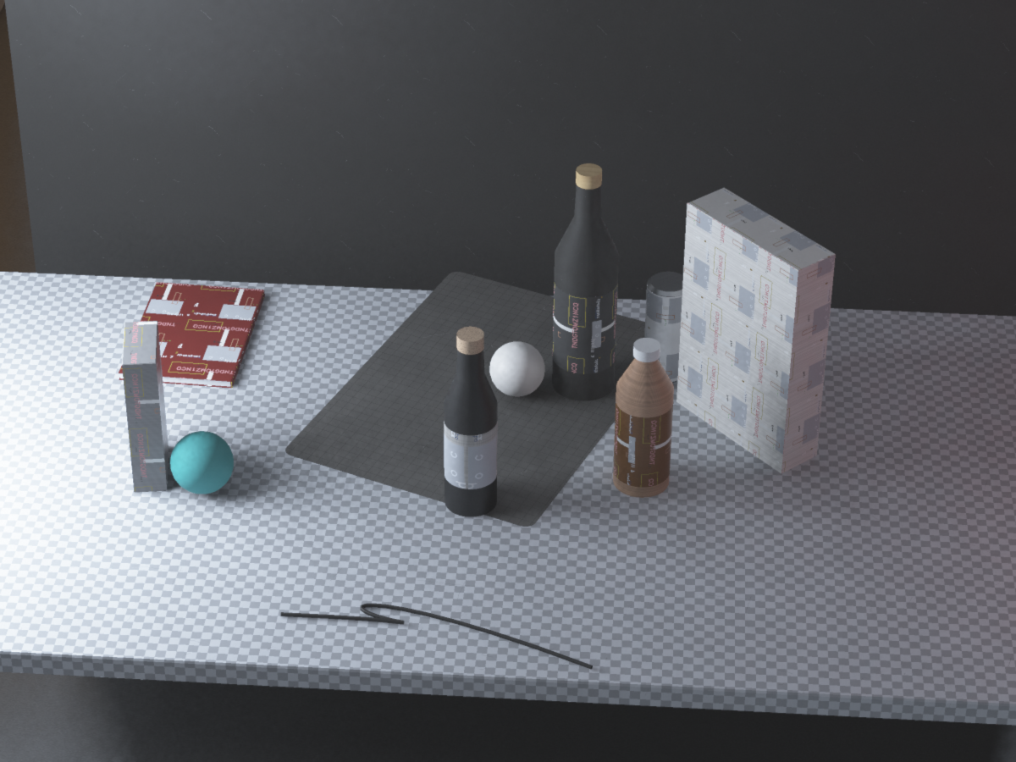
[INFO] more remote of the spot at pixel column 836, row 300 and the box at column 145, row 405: spot at pixel column 836, row 300
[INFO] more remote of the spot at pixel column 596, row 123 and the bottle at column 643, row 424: spot at pixel column 596, row 123
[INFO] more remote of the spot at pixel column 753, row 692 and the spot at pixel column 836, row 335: spot at pixel column 836, row 335
